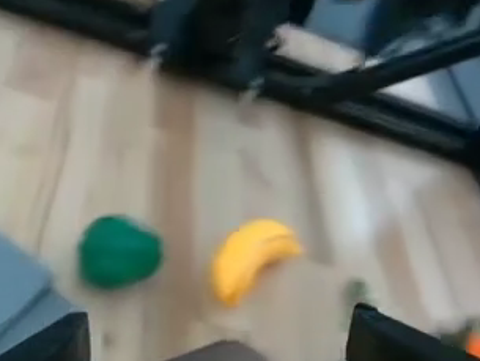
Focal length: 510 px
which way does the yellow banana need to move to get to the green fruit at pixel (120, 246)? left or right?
left
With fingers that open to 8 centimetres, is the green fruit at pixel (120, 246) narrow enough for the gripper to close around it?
yes
